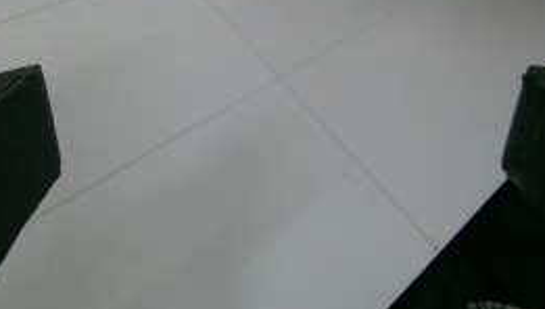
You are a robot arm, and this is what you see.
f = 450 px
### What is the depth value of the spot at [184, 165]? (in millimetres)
The camera is 191 mm from the spot at [184, 165].

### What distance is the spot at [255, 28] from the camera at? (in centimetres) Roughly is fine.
That's 24 cm.

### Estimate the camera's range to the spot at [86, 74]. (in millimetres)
About 198 mm.

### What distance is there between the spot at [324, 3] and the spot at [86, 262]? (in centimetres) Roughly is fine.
They're about 19 cm apart.

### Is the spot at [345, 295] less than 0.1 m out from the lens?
no

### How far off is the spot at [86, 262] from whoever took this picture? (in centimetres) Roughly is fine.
It's about 16 cm away.

